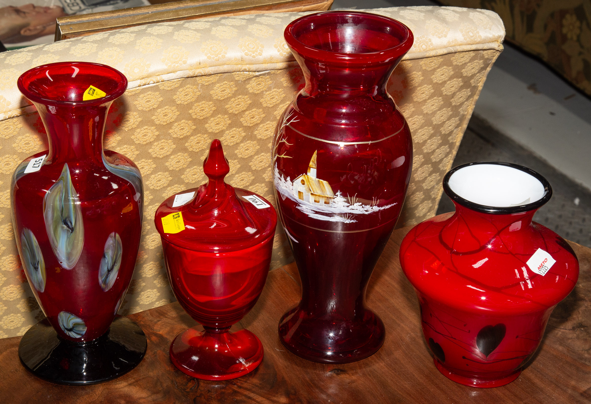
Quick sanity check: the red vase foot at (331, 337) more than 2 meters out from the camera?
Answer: no
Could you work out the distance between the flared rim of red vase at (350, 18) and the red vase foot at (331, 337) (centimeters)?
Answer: 32.7 centimeters
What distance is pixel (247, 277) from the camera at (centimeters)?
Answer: 86.3 centimeters
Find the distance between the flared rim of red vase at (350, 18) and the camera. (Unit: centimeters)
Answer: 91.0 centimeters
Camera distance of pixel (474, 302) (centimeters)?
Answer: 84.7 centimeters
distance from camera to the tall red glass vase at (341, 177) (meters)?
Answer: 0.846 meters
